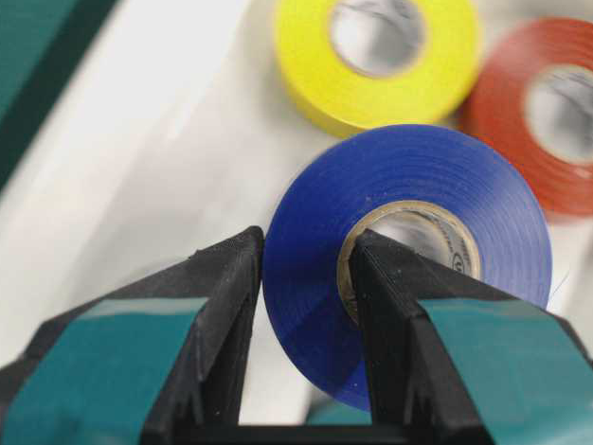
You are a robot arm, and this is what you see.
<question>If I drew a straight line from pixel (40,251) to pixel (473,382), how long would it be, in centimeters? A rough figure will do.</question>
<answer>Approximately 15 cm.</answer>
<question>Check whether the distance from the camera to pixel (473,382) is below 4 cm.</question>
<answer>Nope.</answer>
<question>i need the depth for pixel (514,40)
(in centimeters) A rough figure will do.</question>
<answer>Approximately 22 cm.</answer>
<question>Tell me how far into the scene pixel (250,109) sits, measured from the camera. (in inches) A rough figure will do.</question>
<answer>Approximately 9 in.</answer>
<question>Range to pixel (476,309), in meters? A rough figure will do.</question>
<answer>Approximately 0.09 m.</answer>
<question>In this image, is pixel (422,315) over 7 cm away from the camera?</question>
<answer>Yep.</answer>
